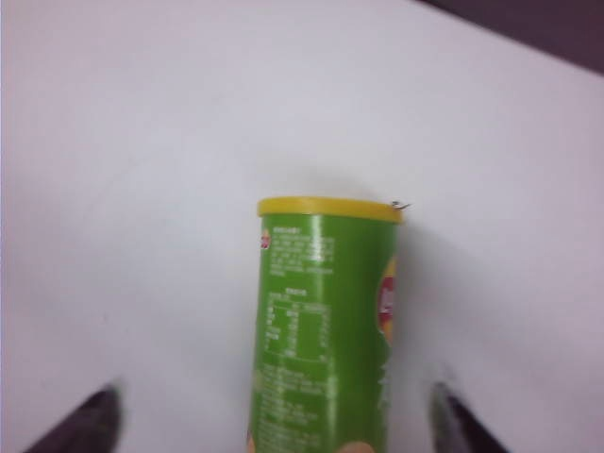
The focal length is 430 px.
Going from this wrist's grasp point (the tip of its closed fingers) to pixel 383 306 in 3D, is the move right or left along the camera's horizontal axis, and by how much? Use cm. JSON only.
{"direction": "right", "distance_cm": 4.2}

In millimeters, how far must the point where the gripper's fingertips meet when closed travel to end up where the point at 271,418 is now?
100

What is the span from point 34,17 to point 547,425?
41.8 centimetres

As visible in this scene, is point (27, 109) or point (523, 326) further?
point (27, 109)

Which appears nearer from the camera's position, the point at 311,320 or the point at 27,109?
the point at 311,320

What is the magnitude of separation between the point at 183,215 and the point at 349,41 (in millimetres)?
149

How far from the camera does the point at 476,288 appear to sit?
235 mm

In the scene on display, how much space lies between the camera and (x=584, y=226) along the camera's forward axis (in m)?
0.229

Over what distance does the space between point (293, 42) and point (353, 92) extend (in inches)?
2.02

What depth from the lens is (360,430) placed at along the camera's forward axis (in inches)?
6.97

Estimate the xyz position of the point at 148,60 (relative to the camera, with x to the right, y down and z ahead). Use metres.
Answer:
(-0.106, -0.109, 0.287)

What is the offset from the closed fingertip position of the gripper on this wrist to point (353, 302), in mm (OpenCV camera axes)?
(28, -5, 84)

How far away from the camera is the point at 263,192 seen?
263 millimetres

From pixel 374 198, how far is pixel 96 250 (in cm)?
17.9

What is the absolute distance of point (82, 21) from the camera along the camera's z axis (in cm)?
30.1

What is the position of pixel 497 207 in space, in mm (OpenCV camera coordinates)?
(105, -10, 238)

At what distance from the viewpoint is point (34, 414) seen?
0.272 m

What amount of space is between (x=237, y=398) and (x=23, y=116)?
9.50 inches

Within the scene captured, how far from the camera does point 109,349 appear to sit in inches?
10.55

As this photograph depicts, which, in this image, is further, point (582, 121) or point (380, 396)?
point (582, 121)

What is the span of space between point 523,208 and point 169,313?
214 millimetres

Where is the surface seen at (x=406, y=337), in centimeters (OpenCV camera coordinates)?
(5.5, 6.2, 23.9)

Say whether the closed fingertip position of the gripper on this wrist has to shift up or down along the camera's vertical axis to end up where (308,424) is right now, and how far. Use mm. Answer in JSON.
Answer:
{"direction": "down", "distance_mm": 44}

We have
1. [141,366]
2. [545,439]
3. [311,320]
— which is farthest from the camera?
[141,366]

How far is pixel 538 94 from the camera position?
0.241 metres

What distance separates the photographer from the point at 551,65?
24.1 cm

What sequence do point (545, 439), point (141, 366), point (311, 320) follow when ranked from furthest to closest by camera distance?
point (141, 366) → point (545, 439) → point (311, 320)
